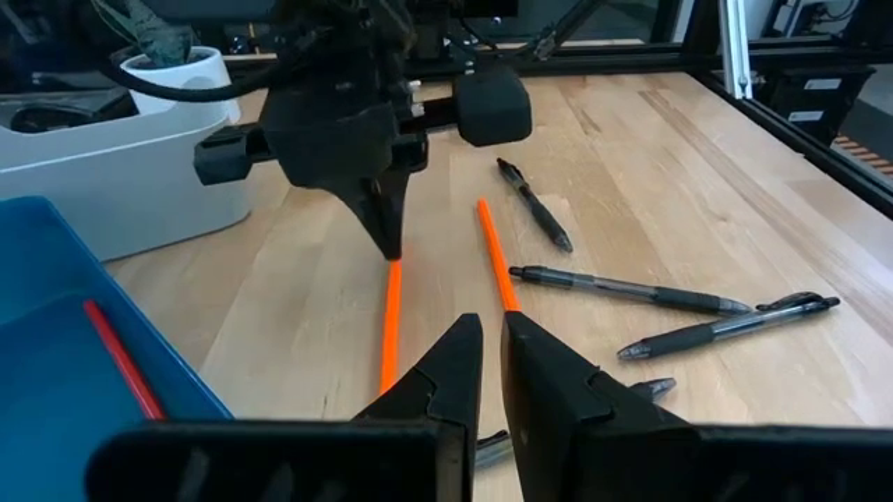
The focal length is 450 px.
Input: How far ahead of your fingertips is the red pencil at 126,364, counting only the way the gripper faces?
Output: About 10.7 cm.
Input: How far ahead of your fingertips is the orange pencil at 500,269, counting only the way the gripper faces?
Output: About 17.7 cm.
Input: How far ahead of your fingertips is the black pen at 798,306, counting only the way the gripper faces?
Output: About 13.5 cm.
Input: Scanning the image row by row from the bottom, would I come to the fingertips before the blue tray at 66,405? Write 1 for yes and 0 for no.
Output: 0.
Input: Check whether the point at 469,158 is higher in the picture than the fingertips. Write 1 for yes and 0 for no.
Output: 1.
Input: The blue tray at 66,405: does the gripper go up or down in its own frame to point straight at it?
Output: To aim directly at the blue tray at 66,405, the end effector must shift, in its own frame, down.
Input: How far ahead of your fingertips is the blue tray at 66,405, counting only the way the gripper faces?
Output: About 9.0 cm.
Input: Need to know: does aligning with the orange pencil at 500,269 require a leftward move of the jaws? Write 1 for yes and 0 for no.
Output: 0
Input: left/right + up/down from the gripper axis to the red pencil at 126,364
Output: The sideways and vertical offset from the gripper's axis to the red pencil at 126,364 is 18.3 cm to the left and 8.1 cm down.
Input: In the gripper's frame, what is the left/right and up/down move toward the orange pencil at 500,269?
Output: You'd move 2.1 cm to the right and 5.4 cm down.
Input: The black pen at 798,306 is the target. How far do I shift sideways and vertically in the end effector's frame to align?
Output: Aligning the claw with the black pen at 798,306 in gripper coordinates takes 18.8 cm to the right and 5.9 cm down.
